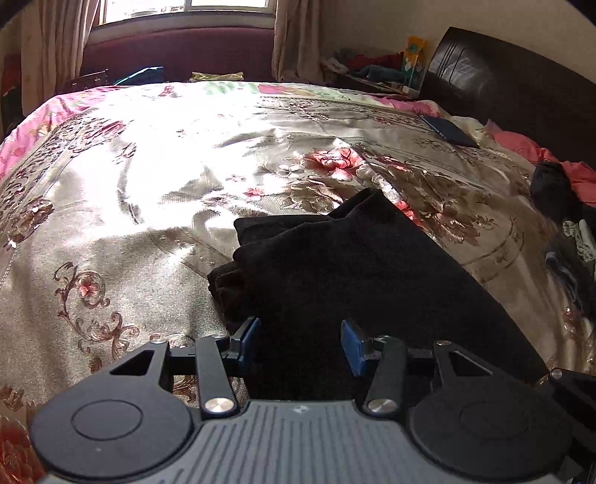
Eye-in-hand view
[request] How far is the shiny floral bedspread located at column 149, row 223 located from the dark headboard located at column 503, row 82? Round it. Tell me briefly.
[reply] 147 centimeters or so.
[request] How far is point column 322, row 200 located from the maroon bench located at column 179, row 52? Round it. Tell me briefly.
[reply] 183 centimeters or so.
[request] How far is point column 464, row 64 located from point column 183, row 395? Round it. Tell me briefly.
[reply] 167 centimeters or so.
